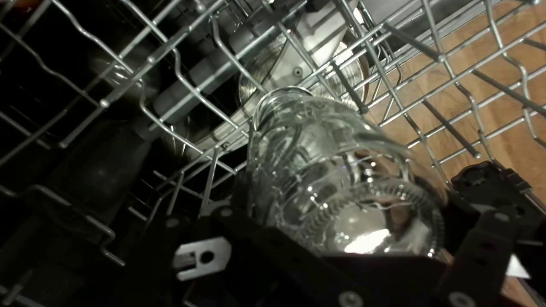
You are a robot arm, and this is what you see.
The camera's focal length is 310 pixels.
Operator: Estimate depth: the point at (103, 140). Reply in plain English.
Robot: The camera is separated from the point at (103, 140) by 9.8 in.
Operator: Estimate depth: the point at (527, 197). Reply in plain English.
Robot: The camera is separated from the point at (527, 197) by 10.6 in.
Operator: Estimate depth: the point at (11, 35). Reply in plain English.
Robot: The camera is separated from the point at (11, 35) by 9.5 in.
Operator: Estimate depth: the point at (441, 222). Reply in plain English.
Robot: The camera is separated from the point at (441, 222) by 5.2 in.
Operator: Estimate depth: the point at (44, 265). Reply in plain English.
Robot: The camera is separated from the point at (44, 265) by 7.6 in.
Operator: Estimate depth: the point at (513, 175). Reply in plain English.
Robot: The camera is separated from the point at (513, 175) by 11.3 in.
